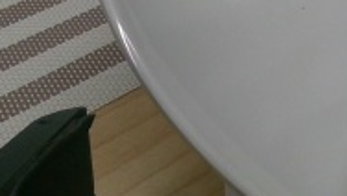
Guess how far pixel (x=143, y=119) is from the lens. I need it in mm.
144
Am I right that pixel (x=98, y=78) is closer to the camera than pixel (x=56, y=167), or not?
no
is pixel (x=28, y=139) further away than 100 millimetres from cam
no
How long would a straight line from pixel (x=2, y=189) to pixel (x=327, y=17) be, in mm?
85
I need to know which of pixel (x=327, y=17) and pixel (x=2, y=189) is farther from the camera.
pixel (x=327, y=17)
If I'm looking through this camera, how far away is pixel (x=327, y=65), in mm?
96
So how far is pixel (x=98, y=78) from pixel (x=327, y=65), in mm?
89
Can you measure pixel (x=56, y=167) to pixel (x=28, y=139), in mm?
8
